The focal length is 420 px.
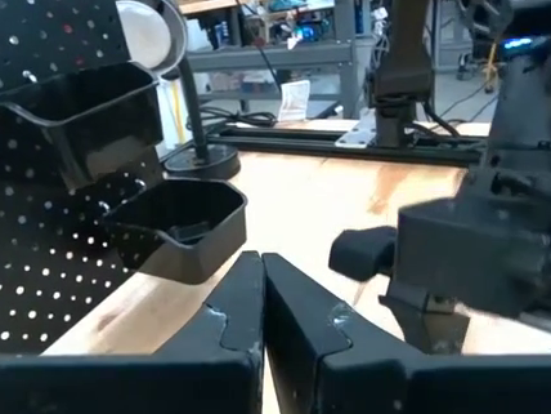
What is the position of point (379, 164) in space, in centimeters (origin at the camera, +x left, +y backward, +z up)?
(-15.5, -65.8, 6.5)

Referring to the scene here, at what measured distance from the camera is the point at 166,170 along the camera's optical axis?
0.685 meters

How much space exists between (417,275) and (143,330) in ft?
0.898

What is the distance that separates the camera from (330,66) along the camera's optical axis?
7.454 ft

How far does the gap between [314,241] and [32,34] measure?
0.347m

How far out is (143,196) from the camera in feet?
1.324

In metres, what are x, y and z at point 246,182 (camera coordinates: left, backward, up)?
(0.048, -0.663, 0.039)

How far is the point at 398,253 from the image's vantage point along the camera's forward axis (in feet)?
0.696

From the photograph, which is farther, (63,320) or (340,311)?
(63,320)

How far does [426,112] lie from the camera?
0.642 metres

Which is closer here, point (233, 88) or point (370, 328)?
point (370, 328)

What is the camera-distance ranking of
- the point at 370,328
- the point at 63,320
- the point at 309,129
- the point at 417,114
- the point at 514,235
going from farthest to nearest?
the point at 309,129, the point at 417,114, the point at 63,320, the point at 514,235, the point at 370,328

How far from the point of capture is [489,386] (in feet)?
0.122

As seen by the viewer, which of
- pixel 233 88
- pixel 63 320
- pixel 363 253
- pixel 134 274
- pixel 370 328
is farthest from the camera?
pixel 233 88

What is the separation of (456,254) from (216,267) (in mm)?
209

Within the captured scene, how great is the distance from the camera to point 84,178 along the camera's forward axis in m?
0.225

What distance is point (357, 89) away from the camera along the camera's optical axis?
7.543 ft

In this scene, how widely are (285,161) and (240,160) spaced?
0.284ft

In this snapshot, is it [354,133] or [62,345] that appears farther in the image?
[354,133]

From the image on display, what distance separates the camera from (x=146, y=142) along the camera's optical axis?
0.261 metres

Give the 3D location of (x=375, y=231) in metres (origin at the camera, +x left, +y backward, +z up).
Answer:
(-0.059, -0.261, -0.015)

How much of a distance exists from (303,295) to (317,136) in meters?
0.697

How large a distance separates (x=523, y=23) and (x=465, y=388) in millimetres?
205
